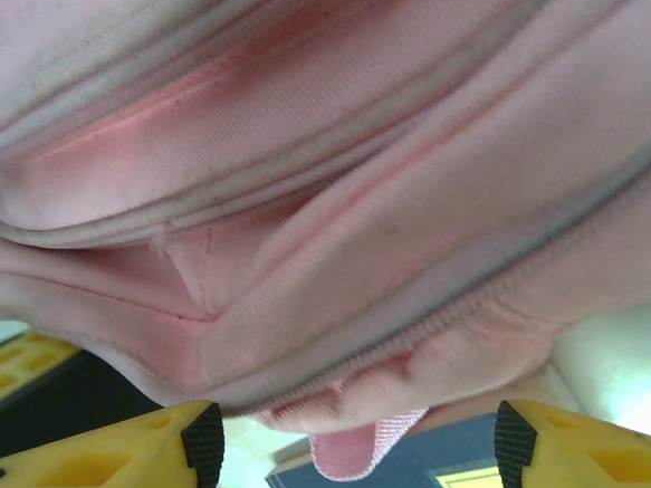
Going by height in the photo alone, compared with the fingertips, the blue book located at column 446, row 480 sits lower.
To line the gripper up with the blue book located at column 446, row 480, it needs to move 2.7 centimeters right.
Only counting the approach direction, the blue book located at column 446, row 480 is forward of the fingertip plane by 2.2 centimeters.
